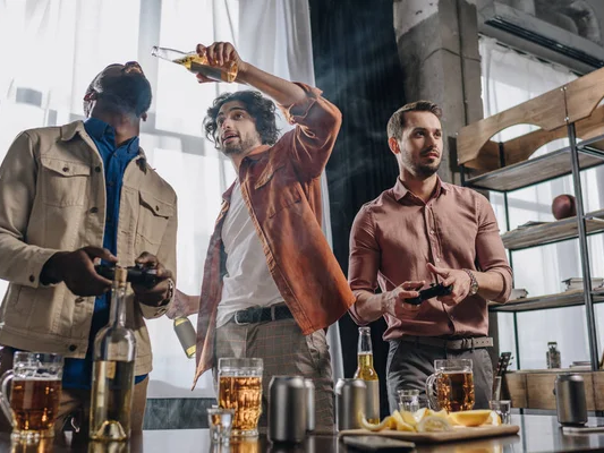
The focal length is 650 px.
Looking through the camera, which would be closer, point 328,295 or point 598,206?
point 328,295

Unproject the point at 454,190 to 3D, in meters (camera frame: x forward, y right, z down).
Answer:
(2.45, 0.58, -0.13)

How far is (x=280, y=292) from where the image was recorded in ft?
7.62

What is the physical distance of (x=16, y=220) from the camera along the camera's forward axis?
158cm

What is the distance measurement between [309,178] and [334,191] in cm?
38

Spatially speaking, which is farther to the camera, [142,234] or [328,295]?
[328,295]

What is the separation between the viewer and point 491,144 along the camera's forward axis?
324 centimetres

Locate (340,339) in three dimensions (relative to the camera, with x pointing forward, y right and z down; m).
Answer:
(2.75, 0.16, 0.48)

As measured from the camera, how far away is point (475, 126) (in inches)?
121

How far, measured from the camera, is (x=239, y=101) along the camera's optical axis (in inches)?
100

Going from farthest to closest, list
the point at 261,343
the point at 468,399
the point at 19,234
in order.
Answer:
the point at 261,343
the point at 19,234
the point at 468,399

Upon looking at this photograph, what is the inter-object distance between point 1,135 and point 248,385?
1.56 metres

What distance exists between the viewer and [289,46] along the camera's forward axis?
9.54 ft

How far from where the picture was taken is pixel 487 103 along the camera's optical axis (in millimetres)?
3773

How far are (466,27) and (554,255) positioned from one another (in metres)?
1.37

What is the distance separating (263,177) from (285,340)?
2.06ft

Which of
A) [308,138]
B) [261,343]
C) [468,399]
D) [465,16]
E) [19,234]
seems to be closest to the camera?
[468,399]

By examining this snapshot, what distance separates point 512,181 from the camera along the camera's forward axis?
10.4ft

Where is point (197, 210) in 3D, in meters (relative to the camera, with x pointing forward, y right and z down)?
(2.44, -0.39, -0.06)

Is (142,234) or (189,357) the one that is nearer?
(142,234)

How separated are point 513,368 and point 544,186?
3.68ft

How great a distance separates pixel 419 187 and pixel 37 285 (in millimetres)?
1486

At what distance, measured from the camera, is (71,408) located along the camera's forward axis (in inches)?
58.4
